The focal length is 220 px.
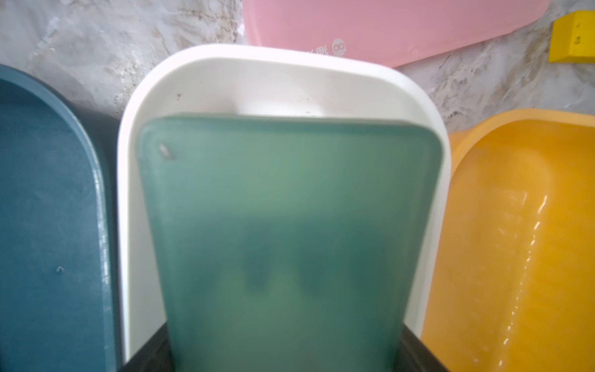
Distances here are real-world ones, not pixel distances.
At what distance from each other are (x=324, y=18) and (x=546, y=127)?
15.2cm

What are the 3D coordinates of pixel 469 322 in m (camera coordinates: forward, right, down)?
(0.216, 0.158, 0.117)

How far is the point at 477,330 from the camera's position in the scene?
0.219m

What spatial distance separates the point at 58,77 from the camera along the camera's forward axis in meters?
0.146

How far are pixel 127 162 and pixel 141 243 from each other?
4.1cm

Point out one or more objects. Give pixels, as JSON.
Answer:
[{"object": "green case", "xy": [282, 236]}]

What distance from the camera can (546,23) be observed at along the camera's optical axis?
18.8 cm

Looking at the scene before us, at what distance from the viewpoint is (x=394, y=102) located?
116 mm

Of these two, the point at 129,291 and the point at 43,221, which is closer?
the point at 129,291

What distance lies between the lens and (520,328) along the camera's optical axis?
8.43 inches

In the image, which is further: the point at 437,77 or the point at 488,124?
the point at 437,77

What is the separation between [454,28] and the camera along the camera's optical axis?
17.7cm

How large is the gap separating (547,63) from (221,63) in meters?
0.257

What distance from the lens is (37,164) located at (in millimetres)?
147

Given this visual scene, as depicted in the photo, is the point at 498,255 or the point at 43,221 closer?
the point at 43,221

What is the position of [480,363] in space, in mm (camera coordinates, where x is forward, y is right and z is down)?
(224, 174, 158)

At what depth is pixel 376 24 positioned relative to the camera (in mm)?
169

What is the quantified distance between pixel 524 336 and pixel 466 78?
0.216 meters
